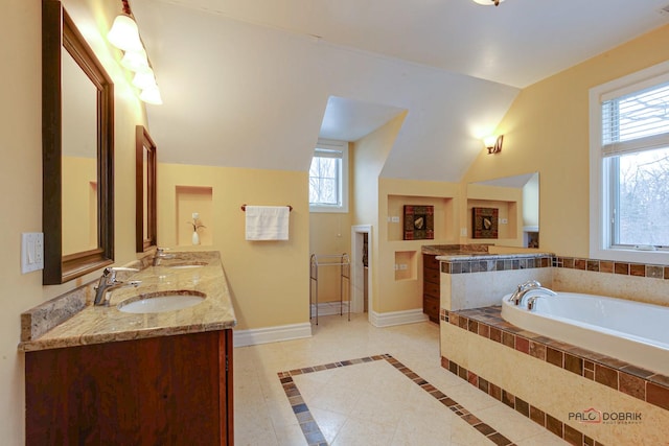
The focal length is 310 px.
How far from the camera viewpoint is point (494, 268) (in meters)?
2.73

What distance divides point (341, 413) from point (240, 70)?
8.34ft

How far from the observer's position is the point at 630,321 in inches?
89.3

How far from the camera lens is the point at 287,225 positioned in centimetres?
326

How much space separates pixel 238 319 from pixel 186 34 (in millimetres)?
2479

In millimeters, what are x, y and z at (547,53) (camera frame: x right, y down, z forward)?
(1762, -1403, 2590)

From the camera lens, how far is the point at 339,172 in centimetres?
431

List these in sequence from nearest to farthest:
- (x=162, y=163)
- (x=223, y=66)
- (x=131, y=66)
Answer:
1. (x=131, y=66)
2. (x=223, y=66)
3. (x=162, y=163)

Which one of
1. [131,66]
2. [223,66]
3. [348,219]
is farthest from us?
[348,219]

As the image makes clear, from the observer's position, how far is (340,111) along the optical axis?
321cm

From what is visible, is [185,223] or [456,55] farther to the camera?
[185,223]

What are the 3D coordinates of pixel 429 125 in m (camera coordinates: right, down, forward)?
(1.02, -1.05, 3.37)

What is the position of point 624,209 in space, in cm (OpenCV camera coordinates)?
(235, -11, 253)

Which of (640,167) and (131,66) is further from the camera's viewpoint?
(640,167)

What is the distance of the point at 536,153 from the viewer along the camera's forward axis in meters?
3.11

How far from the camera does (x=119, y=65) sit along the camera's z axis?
5.85ft

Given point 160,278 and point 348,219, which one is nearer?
point 160,278

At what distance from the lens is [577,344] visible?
1.80m

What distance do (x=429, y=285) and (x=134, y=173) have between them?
318 cm

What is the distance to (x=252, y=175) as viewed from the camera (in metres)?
3.21

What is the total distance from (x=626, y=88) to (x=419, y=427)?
2.94 metres

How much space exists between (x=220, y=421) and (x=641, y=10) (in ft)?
10.9

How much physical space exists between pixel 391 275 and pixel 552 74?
2.59 meters
